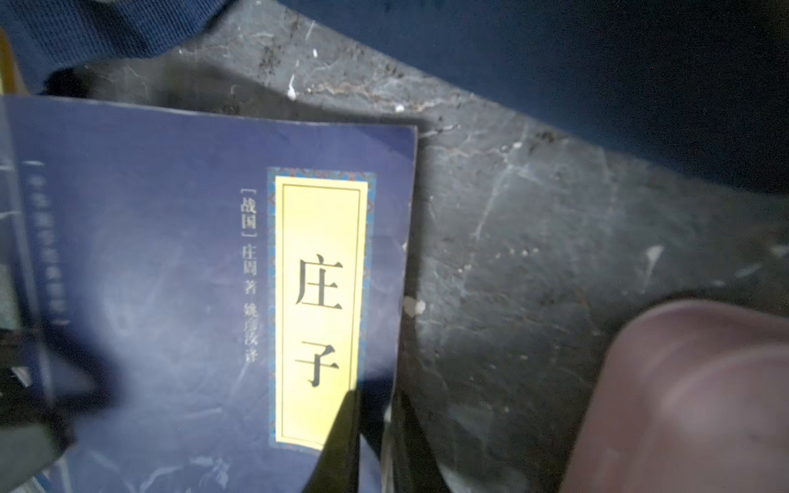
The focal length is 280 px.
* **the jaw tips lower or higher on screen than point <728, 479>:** higher
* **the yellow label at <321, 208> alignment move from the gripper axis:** 1.6 centimetres to the left, 6.0 centimetres up
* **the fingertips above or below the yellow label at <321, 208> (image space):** below
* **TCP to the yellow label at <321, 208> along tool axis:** 1.8 centimetres
